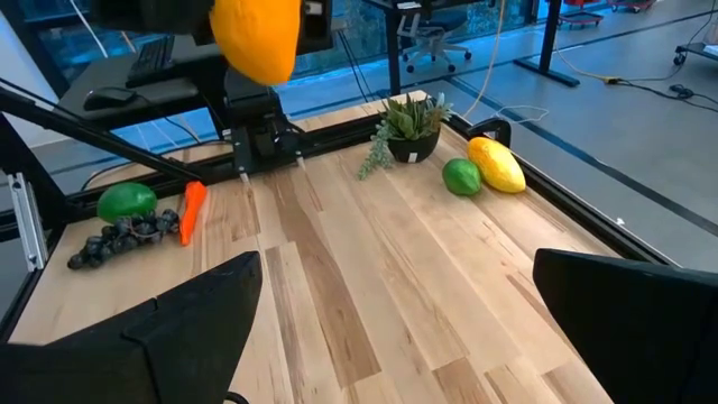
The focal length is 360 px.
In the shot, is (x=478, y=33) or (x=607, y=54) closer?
(x=607, y=54)

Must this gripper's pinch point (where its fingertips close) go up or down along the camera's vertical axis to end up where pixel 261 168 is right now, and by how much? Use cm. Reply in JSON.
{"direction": "up", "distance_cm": 7.9}

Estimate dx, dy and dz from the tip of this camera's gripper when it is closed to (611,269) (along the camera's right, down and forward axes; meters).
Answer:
(0.044, -0.003, -0.029)

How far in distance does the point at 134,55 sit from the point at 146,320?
1.48 metres

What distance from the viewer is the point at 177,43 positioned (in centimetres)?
101.1

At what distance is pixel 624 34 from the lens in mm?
3750

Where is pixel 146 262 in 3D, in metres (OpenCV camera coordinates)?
(-0.315, 0.087, 0.517)

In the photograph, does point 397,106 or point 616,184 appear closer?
point 397,106

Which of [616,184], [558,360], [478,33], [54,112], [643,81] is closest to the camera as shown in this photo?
[558,360]

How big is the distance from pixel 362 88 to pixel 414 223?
293.5 centimetres

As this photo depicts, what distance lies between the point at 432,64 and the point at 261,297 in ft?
11.75

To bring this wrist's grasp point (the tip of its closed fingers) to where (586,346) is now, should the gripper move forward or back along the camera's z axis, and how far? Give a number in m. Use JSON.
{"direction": "back", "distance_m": 0.023}

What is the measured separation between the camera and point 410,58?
3.49 meters

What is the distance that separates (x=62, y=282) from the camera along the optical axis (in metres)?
0.50

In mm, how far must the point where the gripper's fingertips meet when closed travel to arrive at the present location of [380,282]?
344

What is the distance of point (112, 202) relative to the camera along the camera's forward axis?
55.1 centimetres

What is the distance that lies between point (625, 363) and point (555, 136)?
2.59m

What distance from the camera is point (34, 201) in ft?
1.85

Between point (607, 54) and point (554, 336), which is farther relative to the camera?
point (607, 54)

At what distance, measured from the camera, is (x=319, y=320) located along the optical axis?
1.343ft

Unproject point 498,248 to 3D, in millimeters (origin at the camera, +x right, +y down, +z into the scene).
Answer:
(170, 60, 466)

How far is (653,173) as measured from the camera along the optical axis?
1.95 metres

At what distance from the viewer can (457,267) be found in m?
0.45

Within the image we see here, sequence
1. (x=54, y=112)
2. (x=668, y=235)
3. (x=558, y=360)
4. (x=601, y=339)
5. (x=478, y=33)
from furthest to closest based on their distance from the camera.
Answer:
1. (x=478, y=33)
2. (x=668, y=235)
3. (x=54, y=112)
4. (x=558, y=360)
5. (x=601, y=339)

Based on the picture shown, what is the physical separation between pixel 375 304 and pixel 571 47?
4.11 meters

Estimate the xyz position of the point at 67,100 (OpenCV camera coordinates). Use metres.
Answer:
(-0.764, -0.259, 0.919)

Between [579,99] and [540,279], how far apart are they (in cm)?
315.1
